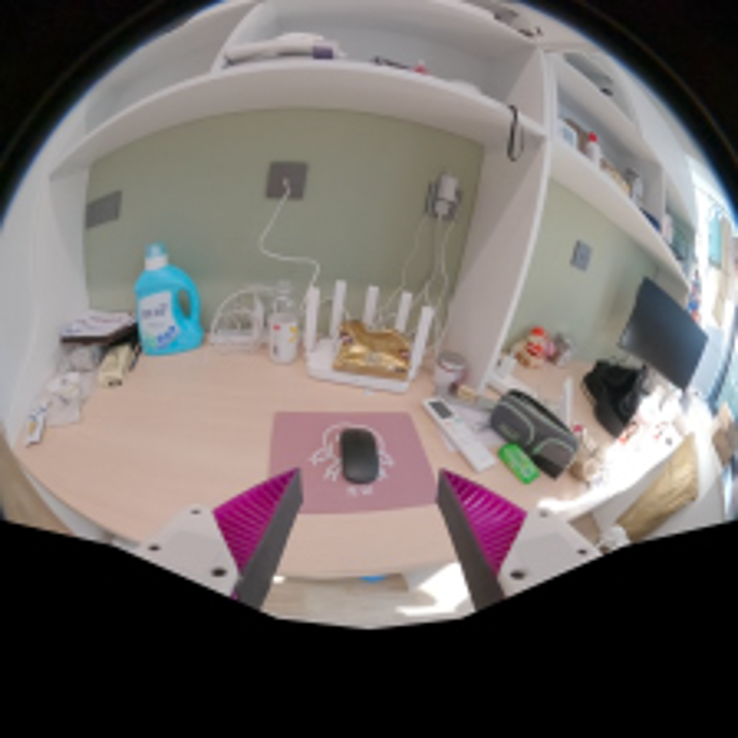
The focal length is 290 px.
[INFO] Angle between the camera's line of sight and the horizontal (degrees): 33
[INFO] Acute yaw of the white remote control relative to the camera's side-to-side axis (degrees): 65
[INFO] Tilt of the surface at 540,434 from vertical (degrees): 10
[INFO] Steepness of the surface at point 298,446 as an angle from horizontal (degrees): 2
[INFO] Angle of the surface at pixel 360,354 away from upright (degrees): 42
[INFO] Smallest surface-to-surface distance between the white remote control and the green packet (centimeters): 2.8
